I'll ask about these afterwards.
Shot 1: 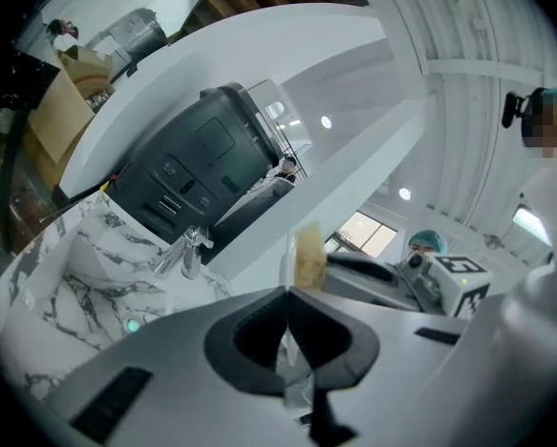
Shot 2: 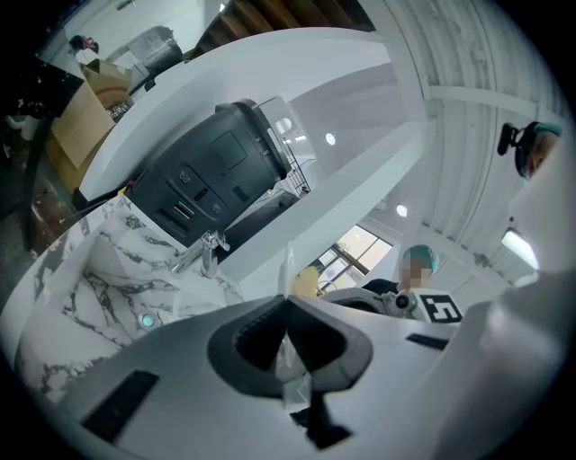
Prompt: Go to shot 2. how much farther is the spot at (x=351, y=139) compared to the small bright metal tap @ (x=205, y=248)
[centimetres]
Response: 345.4 cm

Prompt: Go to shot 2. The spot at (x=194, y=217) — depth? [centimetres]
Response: 64.2 cm

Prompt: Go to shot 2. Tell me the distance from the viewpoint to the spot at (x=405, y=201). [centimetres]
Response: 366.2 cm

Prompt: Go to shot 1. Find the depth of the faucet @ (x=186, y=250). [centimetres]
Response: 23.6 cm

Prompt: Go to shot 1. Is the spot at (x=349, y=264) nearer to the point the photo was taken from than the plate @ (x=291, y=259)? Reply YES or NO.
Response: NO

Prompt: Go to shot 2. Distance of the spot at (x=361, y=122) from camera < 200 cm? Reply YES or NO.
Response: NO

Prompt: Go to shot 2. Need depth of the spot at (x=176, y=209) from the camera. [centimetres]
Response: 57.2 cm

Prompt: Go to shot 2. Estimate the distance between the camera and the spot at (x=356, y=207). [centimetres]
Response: 63.2 cm

